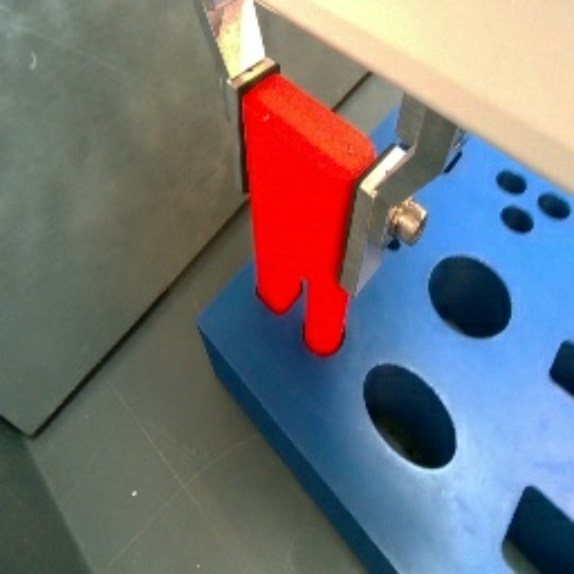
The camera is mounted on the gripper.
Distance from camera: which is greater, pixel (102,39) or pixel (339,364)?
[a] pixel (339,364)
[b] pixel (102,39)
b
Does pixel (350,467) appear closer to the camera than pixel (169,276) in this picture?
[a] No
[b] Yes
b
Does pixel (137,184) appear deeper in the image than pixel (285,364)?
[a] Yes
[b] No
a
